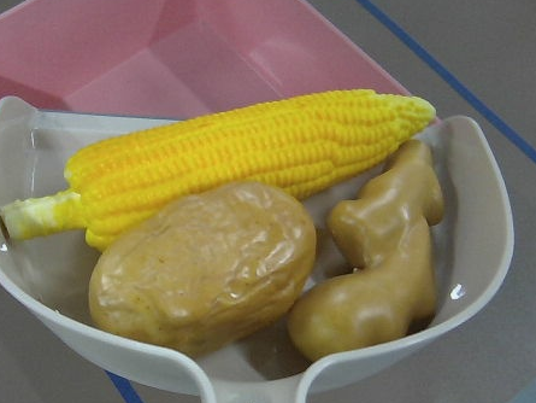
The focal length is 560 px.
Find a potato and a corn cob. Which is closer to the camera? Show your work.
Potato: pixel (210, 270), depth ≈ 19.5 cm
Corn cob: pixel (301, 144), depth ≈ 22.1 cm
Depths: 19.5 < 22.1
Closer: potato
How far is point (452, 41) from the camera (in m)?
0.533
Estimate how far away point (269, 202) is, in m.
0.207
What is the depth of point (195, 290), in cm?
19.4
